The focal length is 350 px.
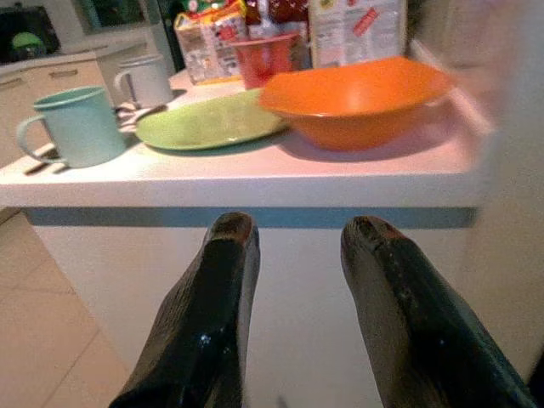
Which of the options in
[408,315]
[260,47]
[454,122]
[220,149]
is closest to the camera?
[408,315]

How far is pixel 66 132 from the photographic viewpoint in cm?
40.7

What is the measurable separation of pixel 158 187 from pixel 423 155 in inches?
10.34

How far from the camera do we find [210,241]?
0.079m

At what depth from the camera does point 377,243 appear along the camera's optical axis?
0.079 meters

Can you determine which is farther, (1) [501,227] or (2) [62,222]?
(2) [62,222]

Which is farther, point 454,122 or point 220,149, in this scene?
point 220,149

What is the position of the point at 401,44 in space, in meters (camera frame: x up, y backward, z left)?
(0.249, -0.550, -0.209)

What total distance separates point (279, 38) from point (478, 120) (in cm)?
38.5

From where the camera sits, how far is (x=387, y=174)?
0.964 ft

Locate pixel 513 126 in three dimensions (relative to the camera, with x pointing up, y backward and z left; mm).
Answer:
(55, -256, -181)

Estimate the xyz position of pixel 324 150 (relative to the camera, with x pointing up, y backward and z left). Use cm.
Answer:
(5.1, -34.9, -5.4)

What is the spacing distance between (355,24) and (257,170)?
34.9 centimetres

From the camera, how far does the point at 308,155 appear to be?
0.347m

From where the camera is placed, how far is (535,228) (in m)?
0.298

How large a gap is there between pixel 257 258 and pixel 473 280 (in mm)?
334

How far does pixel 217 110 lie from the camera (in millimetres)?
537

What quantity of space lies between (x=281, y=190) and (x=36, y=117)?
0.993 ft

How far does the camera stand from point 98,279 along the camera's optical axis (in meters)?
0.519

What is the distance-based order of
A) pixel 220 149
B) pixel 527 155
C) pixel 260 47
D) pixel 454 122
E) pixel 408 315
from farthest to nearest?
pixel 260 47 > pixel 220 149 > pixel 454 122 > pixel 527 155 > pixel 408 315

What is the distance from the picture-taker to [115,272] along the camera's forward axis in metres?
0.497

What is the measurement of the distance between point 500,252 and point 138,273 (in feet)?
1.429
